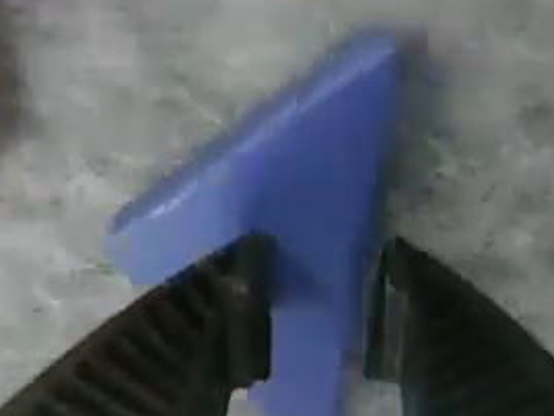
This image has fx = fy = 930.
Q: At what distance from the camera does the surface at <169, 91> appear in inches? Just the number.
A: 4.6
Q: Checking: how far is the surface at <445, 81> from my camera right now in inches? Just the number.
A: 4.5
Q: I'd like to know the distance between the surface at <309, 209> and the surface at <445, 81>. Answer in inches. Just the number.
A: 0.9
Q: Let me know the depth of the surface at <223, 225>. Answer in inches. Just the number.
A: 4.8
Q: Measure how far the surface at <546, 276> and the surface at <128, 85> are from each other. Answer in inches. Just the number.
A: 2.4
Q: What's the depth to the surface at <309, 209> in inches? Just the number.
A: 4.7
